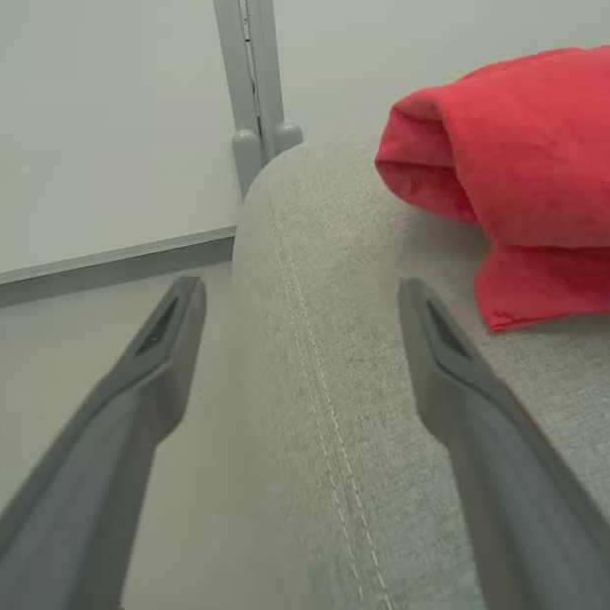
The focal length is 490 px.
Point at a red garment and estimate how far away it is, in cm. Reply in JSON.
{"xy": [603, 152], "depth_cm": 14.5}
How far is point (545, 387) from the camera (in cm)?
17.2
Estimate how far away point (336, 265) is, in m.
0.264
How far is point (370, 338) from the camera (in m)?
0.217
